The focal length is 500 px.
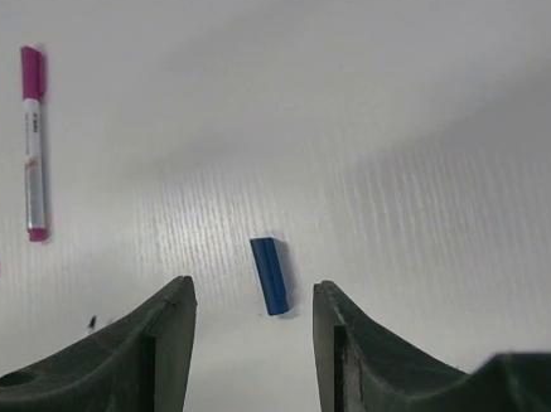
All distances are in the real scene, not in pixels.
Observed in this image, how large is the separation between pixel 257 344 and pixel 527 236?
0.452ft

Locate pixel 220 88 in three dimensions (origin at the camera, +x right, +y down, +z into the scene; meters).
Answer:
(-0.032, -0.068, 0.292)

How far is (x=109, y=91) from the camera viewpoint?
1.067 feet

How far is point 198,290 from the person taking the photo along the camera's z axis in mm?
271

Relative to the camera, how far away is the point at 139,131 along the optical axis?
309 millimetres

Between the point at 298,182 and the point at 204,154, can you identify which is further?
the point at 204,154

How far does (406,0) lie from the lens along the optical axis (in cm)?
25.9

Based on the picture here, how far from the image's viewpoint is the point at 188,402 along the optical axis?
0.260m

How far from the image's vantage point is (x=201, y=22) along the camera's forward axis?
0.307 m

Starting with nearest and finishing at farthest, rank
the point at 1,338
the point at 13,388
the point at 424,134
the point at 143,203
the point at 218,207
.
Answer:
the point at 13,388 < the point at 424,134 < the point at 218,207 < the point at 143,203 < the point at 1,338

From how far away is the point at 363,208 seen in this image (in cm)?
24.6

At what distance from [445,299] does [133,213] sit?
184 mm

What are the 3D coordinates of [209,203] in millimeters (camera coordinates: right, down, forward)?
(-37, -1, 280)

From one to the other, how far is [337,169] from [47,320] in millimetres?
205

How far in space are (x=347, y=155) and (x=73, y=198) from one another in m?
0.180

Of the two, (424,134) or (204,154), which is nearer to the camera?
(424,134)

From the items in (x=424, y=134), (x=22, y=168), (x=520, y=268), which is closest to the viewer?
(x=520, y=268)

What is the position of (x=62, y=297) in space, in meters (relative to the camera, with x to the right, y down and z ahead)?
(-0.134, 0.058, 0.306)

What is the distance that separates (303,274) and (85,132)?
17.8 centimetres

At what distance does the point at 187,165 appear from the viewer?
29.0 centimetres

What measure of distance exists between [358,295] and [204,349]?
89 mm

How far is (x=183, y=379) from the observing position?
0.121m

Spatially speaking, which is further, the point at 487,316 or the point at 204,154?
the point at 204,154
